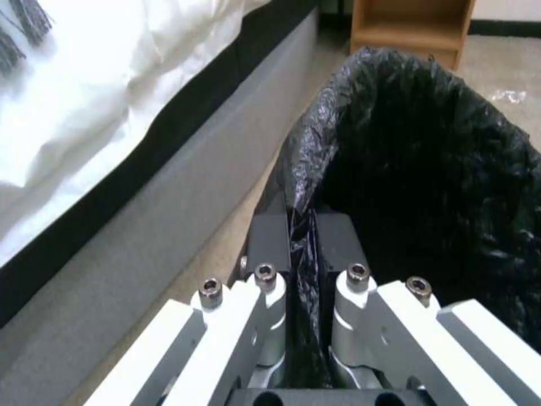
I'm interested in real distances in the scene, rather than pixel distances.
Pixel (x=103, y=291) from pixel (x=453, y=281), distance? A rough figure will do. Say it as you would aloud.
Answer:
Forty-five centimetres
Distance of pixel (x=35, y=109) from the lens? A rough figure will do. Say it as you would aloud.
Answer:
Twenty-two centimetres
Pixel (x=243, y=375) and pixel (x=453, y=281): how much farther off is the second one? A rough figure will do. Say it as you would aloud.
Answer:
Fourteen centimetres
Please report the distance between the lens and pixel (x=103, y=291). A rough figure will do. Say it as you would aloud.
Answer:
Forty-two centimetres
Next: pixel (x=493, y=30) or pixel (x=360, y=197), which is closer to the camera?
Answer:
Pixel (x=360, y=197)
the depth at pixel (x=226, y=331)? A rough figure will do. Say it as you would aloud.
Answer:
Seven centimetres
